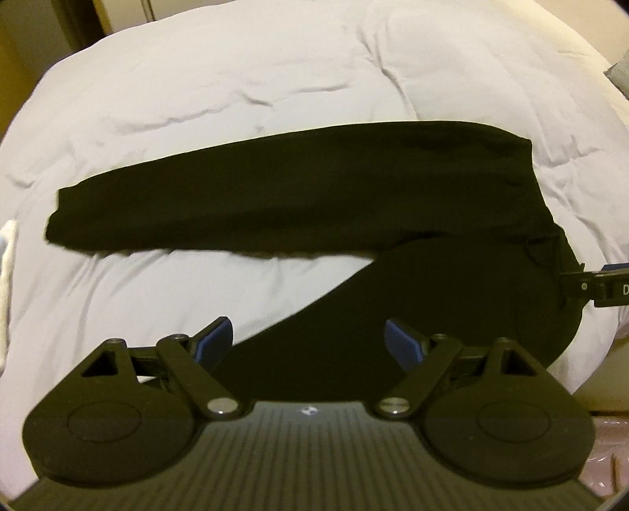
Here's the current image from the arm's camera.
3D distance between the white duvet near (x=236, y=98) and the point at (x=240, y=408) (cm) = 57.2
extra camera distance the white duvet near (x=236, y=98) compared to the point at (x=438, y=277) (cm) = 17.8
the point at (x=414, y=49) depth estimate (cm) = 53.0
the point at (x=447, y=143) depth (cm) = 41.6
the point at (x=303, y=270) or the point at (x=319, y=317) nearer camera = point at (x=319, y=317)
